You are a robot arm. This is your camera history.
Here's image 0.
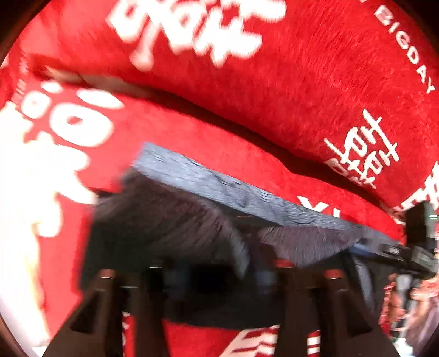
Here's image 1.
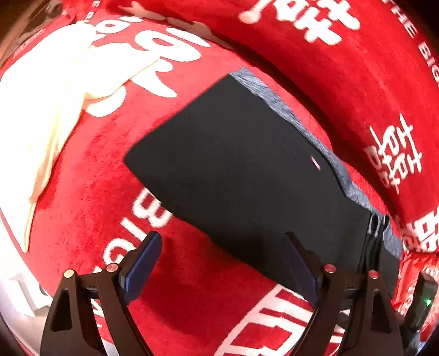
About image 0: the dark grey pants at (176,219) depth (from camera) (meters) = 0.149
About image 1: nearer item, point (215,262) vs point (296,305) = point (215,262)
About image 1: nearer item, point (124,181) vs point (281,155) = point (124,181)
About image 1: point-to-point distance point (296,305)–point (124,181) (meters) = 0.267
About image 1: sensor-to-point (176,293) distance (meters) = 0.132
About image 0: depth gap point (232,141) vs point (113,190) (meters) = 0.080
